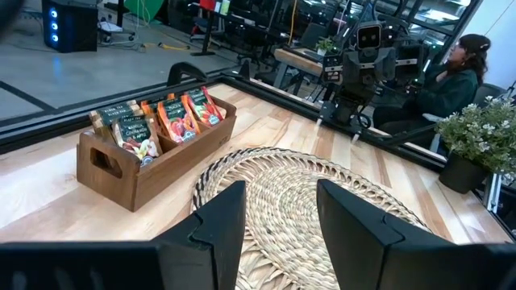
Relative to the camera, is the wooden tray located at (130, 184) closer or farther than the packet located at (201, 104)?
Closer
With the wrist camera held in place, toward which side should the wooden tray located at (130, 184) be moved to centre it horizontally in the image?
Right
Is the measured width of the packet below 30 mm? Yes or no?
No
